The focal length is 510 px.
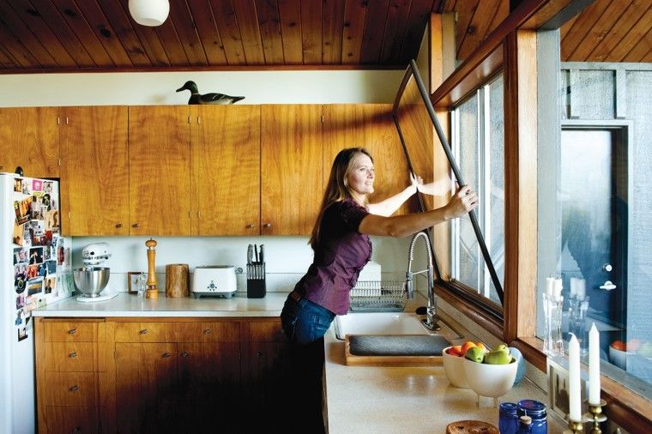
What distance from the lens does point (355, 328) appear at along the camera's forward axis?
2.65 m

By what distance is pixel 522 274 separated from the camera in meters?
1.75

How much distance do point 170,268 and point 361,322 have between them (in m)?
1.48

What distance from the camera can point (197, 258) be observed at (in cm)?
363

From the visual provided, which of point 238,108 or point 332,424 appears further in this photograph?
point 238,108

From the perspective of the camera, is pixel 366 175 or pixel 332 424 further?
pixel 366 175

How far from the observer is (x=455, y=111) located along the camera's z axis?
295 centimetres

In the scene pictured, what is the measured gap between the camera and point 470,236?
106 inches

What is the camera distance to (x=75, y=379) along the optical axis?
9.91 feet

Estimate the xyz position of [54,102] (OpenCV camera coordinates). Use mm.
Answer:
(-1959, -826, 3656)

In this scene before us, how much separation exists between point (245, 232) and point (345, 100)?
3.83ft

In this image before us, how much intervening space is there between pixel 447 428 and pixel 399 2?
251cm

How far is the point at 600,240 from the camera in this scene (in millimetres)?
1894

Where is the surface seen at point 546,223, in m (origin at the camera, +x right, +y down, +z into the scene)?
(0.77, 0.02, 1.77)

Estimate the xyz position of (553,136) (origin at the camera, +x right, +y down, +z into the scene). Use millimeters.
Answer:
(791, -279, 1760)

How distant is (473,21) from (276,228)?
1713mm

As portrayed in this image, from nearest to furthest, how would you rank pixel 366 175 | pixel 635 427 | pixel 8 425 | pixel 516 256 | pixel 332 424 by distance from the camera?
pixel 635 427, pixel 332 424, pixel 516 256, pixel 366 175, pixel 8 425

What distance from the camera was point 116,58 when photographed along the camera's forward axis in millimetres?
3533

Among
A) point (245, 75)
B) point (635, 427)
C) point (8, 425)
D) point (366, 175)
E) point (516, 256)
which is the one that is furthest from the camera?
point (245, 75)

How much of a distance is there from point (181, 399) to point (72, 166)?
164cm

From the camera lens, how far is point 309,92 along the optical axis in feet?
11.8

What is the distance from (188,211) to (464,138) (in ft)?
5.79

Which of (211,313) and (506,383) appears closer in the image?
(506,383)
